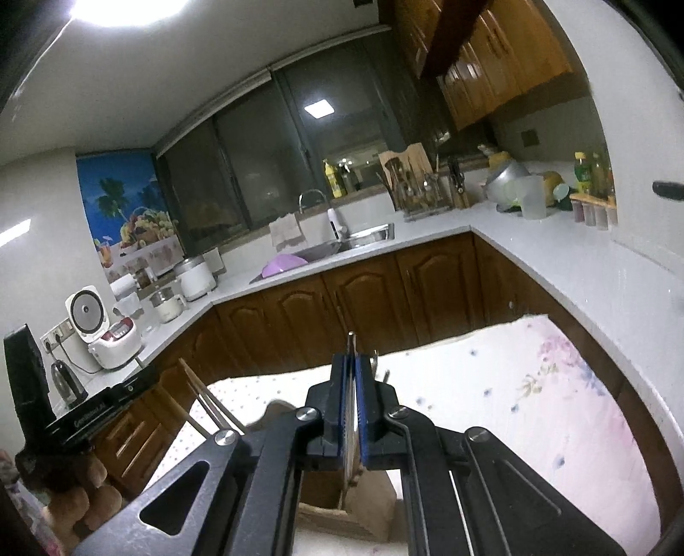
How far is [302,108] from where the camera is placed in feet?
5.085

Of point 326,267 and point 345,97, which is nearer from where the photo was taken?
point 326,267

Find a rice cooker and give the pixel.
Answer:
[103, 329]

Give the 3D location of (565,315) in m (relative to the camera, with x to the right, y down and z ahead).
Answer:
(0.418, 0.043, 0.375)

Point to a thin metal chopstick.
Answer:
(351,342)

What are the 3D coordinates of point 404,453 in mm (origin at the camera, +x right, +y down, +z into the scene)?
(16, 46, 65)

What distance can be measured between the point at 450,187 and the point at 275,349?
137.4 centimetres

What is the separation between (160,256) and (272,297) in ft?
4.216

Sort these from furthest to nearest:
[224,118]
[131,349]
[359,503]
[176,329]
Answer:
[224,118]
[176,329]
[131,349]
[359,503]

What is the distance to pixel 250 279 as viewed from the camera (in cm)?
150.5

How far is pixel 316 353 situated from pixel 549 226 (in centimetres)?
126.3

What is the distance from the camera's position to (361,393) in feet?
0.300

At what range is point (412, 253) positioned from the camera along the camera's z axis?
3.684ft

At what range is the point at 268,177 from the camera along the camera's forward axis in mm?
1788

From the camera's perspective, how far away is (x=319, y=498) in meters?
0.207

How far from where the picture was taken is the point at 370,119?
4.979 feet

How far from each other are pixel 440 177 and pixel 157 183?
2.328 metres

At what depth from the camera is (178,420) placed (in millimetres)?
959
